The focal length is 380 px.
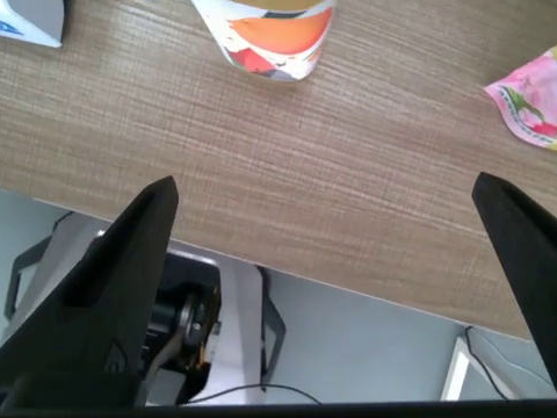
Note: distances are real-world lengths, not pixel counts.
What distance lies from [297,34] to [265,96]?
10.0 centimetres

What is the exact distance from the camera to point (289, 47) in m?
0.17

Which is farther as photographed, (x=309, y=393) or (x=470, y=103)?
(x=309, y=393)

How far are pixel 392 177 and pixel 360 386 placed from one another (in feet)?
3.05

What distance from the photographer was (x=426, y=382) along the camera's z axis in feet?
3.32

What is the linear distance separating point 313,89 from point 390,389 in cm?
100.1

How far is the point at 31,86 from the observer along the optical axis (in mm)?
250

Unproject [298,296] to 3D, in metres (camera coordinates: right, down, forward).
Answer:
(0.055, 0.236, 1.015)

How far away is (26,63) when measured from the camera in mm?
248

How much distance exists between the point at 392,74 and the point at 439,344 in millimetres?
953

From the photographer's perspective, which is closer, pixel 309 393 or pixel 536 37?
pixel 536 37

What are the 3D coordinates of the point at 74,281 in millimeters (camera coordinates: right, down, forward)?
(-42, 15, 80)

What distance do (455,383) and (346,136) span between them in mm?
937

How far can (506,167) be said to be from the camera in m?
0.25

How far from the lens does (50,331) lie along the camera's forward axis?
0.07 metres

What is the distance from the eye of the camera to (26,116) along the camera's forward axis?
0.25 meters

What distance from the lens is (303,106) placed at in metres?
0.25

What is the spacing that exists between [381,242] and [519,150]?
0.374 feet

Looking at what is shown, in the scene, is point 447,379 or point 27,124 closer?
point 27,124

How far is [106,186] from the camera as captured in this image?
257mm

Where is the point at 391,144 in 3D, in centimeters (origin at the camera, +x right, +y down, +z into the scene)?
(7.6, -4.3, 25.2)
